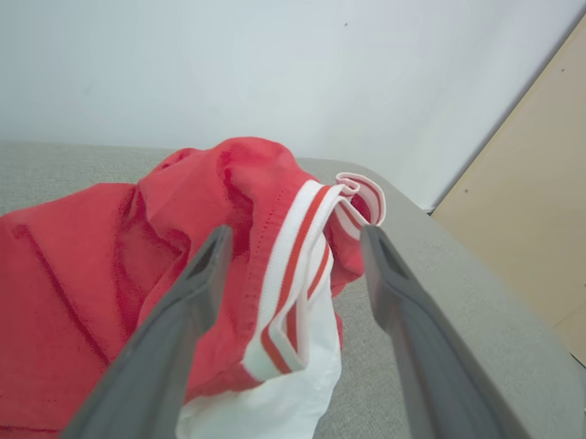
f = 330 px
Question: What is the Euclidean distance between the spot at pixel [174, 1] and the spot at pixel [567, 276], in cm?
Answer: 104.2 cm

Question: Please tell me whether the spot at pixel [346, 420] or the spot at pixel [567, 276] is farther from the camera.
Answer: the spot at pixel [567, 276]

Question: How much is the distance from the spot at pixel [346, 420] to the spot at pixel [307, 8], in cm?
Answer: 57.6 cm

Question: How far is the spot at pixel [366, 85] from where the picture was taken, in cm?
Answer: 70.0 cm

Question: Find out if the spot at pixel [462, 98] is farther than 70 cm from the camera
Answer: yep

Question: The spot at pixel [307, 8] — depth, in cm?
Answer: 52.6 cm

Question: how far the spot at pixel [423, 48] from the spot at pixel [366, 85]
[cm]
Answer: 15.3 cm

